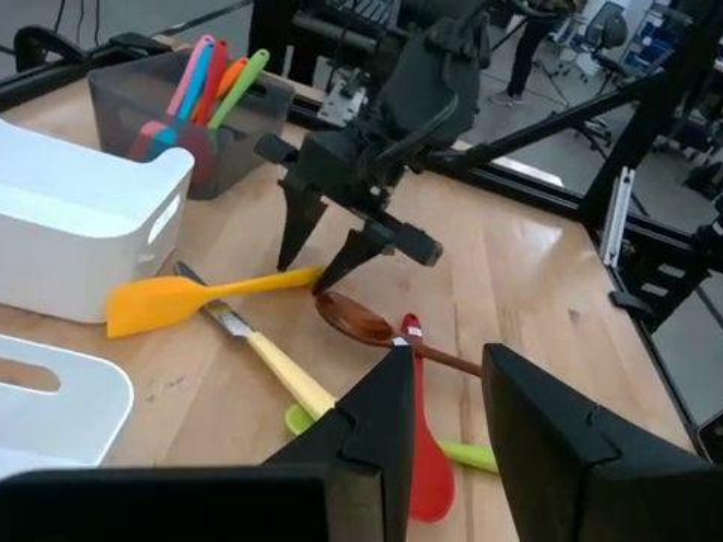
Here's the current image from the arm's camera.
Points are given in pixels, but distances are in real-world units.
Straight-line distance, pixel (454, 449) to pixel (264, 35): 37 inches.
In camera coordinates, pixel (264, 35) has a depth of 39 inches.
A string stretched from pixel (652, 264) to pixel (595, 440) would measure 32 inches.
